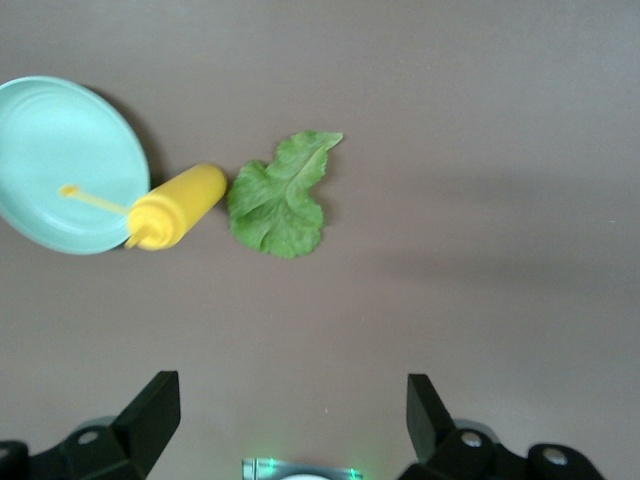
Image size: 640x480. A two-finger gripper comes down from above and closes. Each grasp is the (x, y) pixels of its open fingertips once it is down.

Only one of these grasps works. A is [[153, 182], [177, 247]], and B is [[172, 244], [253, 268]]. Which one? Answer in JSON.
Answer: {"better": "A", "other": "finger_hits_object"}

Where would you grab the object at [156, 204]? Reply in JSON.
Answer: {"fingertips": [[138, 183], [190, 246]]}

